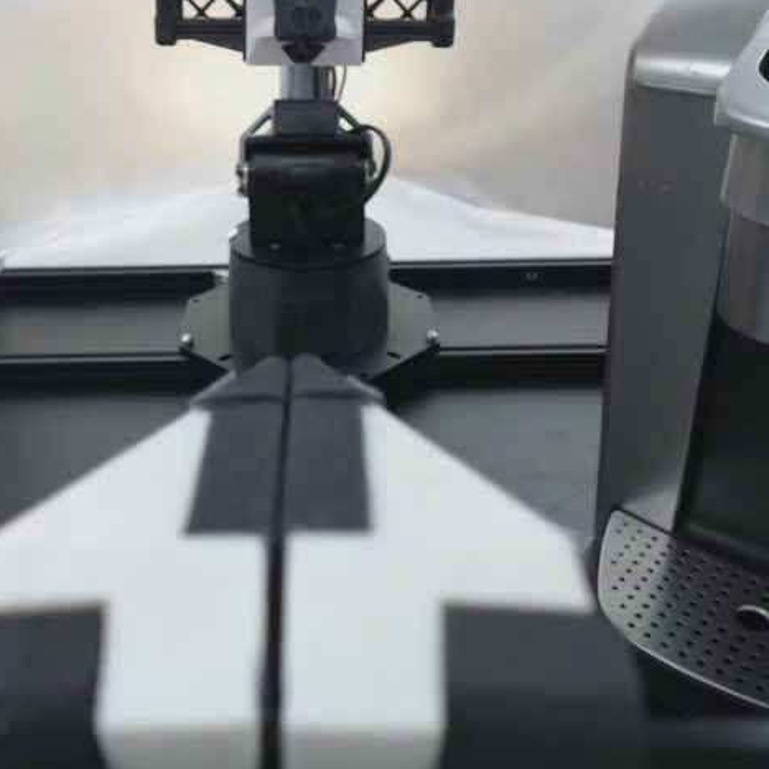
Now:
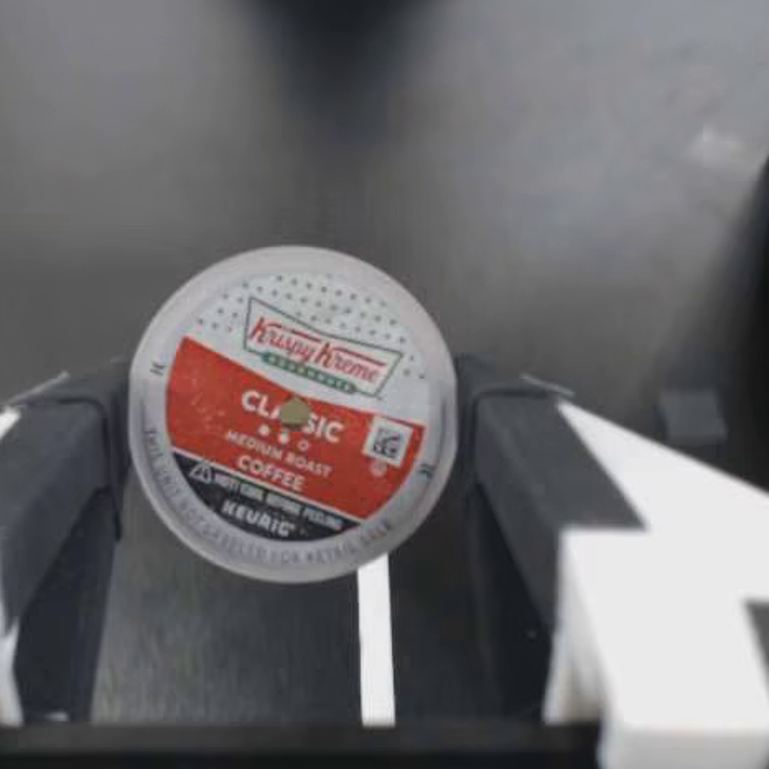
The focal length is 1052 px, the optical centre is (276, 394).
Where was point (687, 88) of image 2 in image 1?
[541, 493]
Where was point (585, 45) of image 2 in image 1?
[473, 467]
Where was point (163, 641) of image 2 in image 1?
out of view
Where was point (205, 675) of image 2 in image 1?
out of view
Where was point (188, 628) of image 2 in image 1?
out of view
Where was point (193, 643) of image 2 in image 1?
out of view
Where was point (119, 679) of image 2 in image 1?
out of view
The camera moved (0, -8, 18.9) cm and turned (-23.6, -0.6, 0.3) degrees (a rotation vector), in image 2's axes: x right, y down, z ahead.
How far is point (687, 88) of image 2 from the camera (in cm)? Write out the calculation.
Match in image 1: (541, 493)
Lens distortion: small
Corrected for the turn = (541, 493) rotated by (23.6, 0.6, -0.3) degrees = (565, 46)
Shift in x = 565 − 687 = -122 px
Pixels from centre = 565 − 276 = 289 px
Depth = (focal length × move right − pixels from centre × move ahead) / shift = (1052 × 0 − 289 × 18.9) / (-122) = (0 − 5462.1) / (-122) = -5462.1 / (-122) = 44.8 cm
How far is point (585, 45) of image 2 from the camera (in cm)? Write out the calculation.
Match in image 1: (473, 467)
Lens distortion: small
Corrected for the turn = (473, 467) rotated by (23.6, 0.6, -0.3) degrees = (496, 17)
Shift in x = 496 − 585 = -89 px
Pixels from centre = 496 − 276 = 220 px
Depth = (focal length × move right − pixels from centre × move ahead) / shift = (1052 × 0 − 220 × 18.9) / (-89) = (0 − 4158) / (-89) = -4158 / (-89) = 46.7 cm
